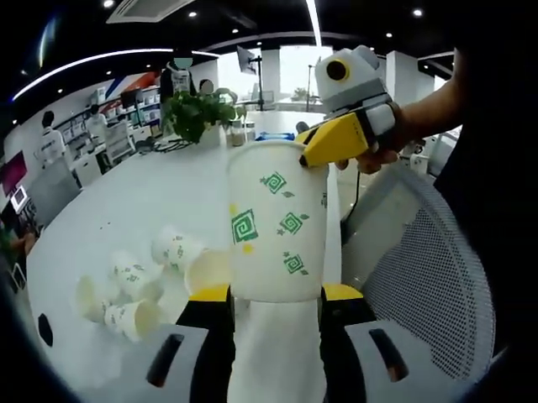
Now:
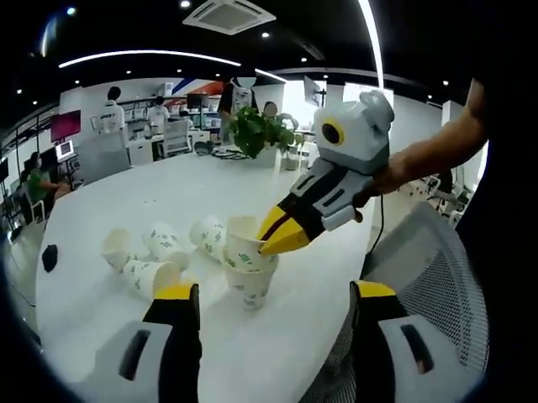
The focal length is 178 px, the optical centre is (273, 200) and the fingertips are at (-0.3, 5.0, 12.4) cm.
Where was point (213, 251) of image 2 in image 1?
[180, 269]
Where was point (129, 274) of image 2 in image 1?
[112, 326]
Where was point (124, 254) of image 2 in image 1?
[99, 307]
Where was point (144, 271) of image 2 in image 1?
[123, 320]
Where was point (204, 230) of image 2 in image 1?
[164, 247]
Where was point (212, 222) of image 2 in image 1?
[170, 234]
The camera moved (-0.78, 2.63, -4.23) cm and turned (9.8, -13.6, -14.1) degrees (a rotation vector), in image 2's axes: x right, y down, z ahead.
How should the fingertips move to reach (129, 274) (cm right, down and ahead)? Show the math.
Match in image 1: (112, 326)
Lens distortion: too large to triangulate
Estimated depth ≈ 18.4 cm
Right of the camera ≈ -21.5 cm
Down from the camera ≈ 11.0 cm
From the fingertips = (right, down, depth) − fingertips = (-21.5, 11.0, 18.4) − (-0.3, 5.0, 12.4) = (-21.2, 6.0, 6.0) cm
Is that point where the fingertips would close? no
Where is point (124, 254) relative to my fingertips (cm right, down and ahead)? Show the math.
Match in image 1: (99, 307)
Lens distortion: too large to triangulate
Estimated depth ≈ 19.7 cm
Right of the camera ≈ -23.4 cm
Down from the camera ≈ 8.5 cm
From the fingertips = (right, down, depth) − fingertips = (-23.4, 8.5, 19.7) − (-0.3, 5.0, 12.4) = (-23.1, 3.5, 7.3) cm
Is that point where the fingertips would close? no
